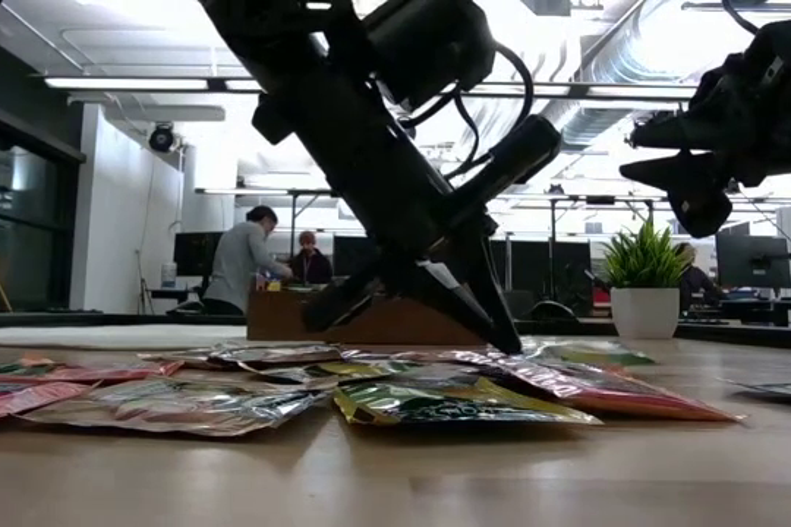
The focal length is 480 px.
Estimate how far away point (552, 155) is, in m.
0.291
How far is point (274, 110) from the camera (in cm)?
30.1
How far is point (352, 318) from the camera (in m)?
0.341
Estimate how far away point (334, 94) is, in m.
0.285
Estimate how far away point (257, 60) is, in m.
0.299
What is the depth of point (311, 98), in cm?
28.7
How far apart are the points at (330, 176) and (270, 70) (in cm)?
8.9
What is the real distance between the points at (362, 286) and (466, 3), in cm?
17.9
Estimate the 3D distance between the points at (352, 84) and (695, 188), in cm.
31.5
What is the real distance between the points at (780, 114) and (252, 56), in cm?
36.3
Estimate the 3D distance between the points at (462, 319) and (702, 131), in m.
0.264
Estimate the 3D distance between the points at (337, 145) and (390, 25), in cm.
7.9
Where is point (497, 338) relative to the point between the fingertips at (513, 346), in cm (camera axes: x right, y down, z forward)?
-1.1, -0.5, -0.5
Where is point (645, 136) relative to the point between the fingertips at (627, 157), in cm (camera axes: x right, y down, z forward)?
0.4, -1.2, -1.9
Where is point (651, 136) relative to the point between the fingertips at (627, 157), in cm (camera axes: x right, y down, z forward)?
0.7, -1.2, -2.2
